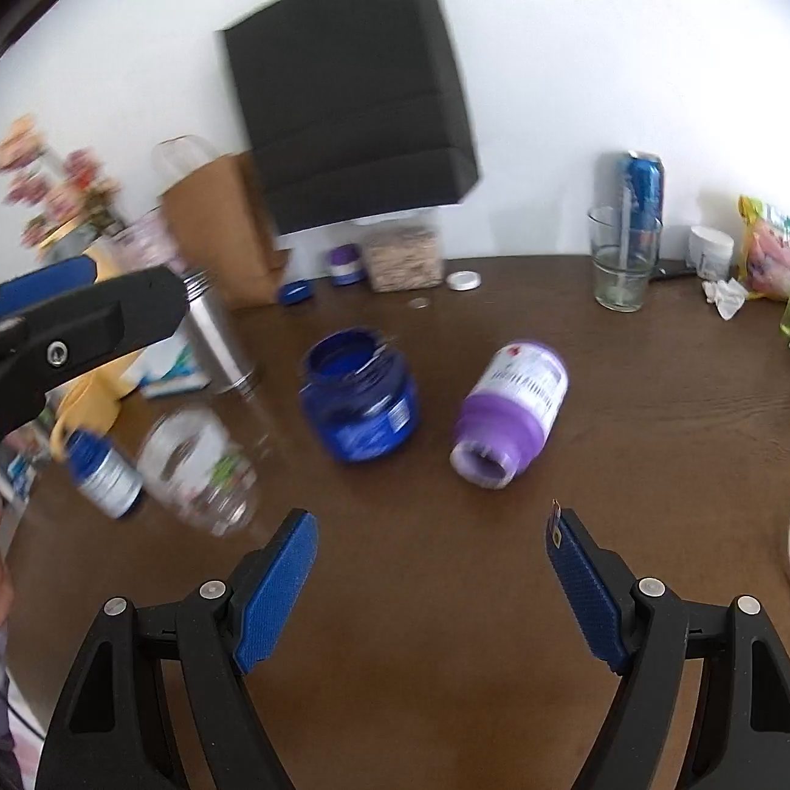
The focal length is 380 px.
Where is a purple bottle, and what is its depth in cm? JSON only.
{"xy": [510, 414], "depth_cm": 23.0}
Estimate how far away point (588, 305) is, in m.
0.40
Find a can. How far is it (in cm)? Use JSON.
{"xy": [642, 182], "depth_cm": 35.4}
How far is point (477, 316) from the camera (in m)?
0.41
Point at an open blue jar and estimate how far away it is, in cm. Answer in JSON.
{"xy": [358, 394], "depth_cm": 26.0}
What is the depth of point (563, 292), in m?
0.42
